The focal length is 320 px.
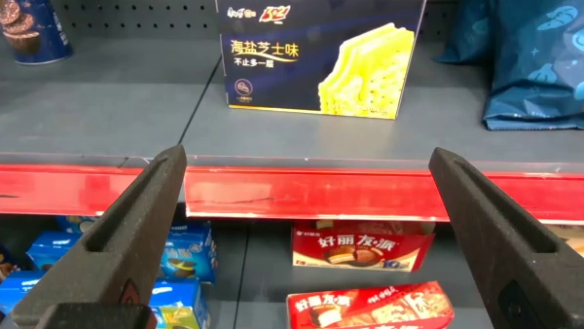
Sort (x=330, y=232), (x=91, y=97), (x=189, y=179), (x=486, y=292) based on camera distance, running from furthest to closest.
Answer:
(x=330, y=232) → (x=91, y=97) → (x=189, y=179) → (x=486, y=292)

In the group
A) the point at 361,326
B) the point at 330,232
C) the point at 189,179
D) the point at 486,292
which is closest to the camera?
the point at 486,292

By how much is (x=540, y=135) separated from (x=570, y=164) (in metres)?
0.045

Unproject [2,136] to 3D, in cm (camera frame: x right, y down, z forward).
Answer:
(-25.5, -2.4, 27.5)

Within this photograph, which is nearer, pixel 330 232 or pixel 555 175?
pixel 555 175

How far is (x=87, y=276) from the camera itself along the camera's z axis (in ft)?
0.220

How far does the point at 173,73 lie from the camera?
0.391 m

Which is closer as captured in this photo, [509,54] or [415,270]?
[509,54]

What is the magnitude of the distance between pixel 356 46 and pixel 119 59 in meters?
0.319

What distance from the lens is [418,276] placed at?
0.633m

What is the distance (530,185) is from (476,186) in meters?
0.208

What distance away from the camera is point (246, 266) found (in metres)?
0.632

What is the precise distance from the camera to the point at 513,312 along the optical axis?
78 mm

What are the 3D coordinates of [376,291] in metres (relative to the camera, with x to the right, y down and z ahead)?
(0.132, 0.200, 0.500)

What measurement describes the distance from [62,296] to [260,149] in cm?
21.1

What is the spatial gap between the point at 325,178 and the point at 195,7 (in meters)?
0.376

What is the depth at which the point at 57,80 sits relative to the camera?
1.211ft

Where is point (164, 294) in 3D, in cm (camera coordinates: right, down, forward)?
(-19.0, 19.5, 47.2)

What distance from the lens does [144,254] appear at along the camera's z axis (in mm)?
85

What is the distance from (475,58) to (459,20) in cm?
6.6

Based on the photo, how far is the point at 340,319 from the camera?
0.461 m

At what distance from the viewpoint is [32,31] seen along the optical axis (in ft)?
1.249
